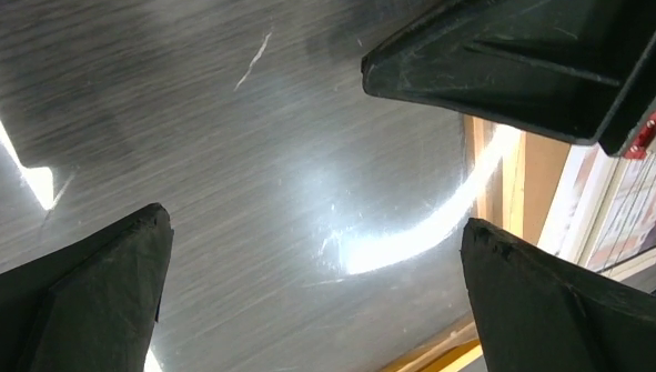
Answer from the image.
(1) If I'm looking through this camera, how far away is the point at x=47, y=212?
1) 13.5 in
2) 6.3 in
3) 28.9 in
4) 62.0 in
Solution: 2
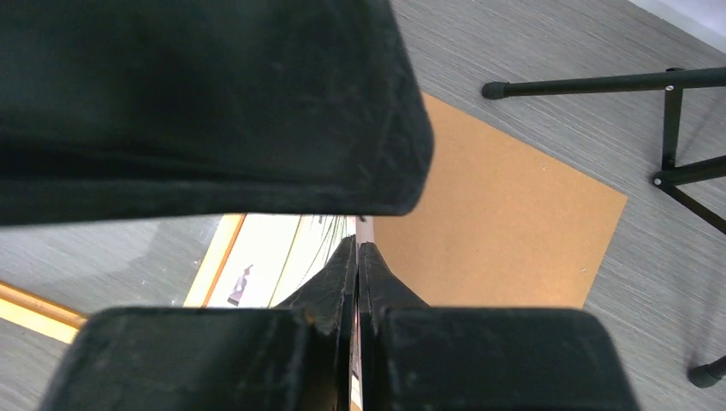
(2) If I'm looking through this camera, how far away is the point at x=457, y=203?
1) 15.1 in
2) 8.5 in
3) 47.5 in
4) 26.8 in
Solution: 1
